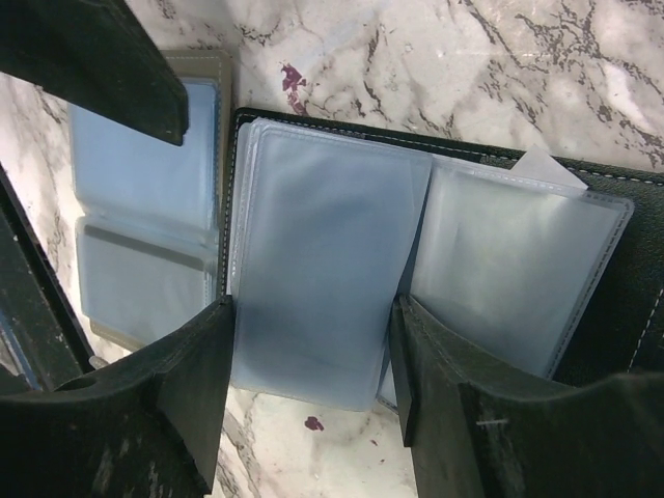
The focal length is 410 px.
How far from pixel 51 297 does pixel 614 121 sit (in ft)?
1.043

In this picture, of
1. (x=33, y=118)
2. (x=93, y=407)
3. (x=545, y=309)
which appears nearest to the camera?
(x=93, y=407)

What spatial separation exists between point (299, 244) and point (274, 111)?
2.38 inches

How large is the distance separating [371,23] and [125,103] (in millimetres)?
85

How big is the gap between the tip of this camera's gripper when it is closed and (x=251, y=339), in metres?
0.028

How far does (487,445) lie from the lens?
66mm

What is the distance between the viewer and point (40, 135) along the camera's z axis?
9.24 inches

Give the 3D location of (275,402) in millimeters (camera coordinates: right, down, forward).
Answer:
(-29, 74, 199)

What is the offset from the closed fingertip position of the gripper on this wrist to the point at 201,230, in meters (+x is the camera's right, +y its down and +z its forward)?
(-0.054, -0.029, 0.032)

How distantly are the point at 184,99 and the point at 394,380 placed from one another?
10.7cm

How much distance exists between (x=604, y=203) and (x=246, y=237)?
11.2cm

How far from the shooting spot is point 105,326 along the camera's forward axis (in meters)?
0.233

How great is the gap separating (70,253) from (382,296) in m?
0.210

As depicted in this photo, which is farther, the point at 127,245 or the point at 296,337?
the point at 127,245

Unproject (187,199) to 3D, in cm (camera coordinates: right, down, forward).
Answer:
(-6.6, -2.3, 18.1)

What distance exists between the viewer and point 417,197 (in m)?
0.131

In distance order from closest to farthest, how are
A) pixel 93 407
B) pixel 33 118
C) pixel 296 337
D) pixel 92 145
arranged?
pixel 93 407 → pixel 296 337 → pixel 92 145 → pixel 33 118

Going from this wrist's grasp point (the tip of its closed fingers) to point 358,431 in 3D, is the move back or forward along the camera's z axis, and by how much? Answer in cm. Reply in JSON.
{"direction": "forward", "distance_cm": 3.2}

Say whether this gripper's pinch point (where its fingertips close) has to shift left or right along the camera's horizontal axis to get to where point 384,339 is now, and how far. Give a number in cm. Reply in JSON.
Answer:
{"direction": "right", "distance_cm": 2.3}

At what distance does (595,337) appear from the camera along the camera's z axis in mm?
124

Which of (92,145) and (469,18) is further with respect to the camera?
(92,145)

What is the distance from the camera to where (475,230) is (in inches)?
4.96

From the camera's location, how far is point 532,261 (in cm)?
12.1

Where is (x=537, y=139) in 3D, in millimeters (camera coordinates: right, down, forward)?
(63, -35, 126)

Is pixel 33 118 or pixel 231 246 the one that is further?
pixel 33 118

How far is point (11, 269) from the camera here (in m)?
0.283

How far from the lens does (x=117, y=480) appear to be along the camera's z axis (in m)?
0.070
